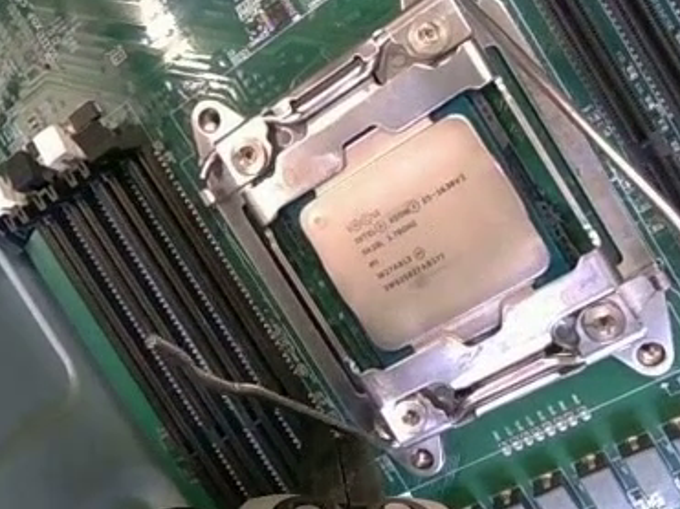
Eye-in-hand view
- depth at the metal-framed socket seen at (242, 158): 16 centimetres
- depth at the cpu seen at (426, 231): 16 centimetres
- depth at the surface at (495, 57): 15 centimetres
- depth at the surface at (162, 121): 17 centimetres
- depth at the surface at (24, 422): 16 centimetres
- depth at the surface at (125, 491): 18 centimetres
